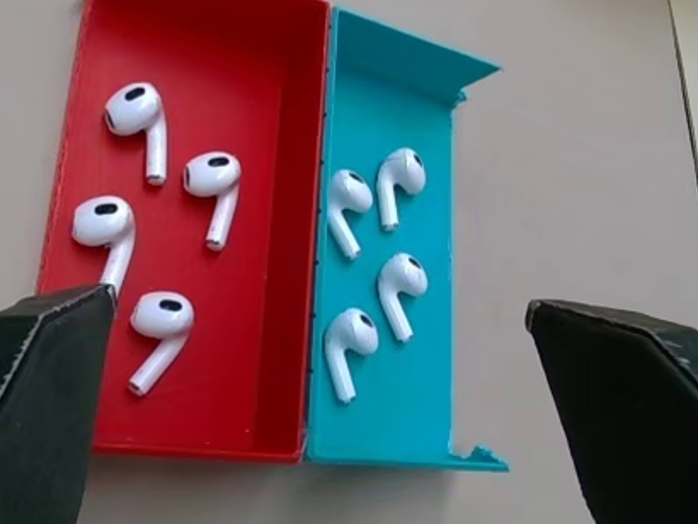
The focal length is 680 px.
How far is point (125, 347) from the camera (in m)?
0.199
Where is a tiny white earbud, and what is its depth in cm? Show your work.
Pixel: (135, 109)
Edge pixels: (119, 90), (166, 155)
Apparent size = sqrt((166 - 119)^2 + (155 - 90)^2) = 80 px
Physical size ≈ 2.4 cm
Distance from the camera = focal length * physical size / apparent size = 680 * 2.4 / 80 = 20.4 cm
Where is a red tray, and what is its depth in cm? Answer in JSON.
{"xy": [228, 43], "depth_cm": 23.6}
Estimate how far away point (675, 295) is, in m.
0.312
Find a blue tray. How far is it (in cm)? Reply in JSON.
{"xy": [395, 84], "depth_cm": 26.5}
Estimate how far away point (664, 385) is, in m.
0.071
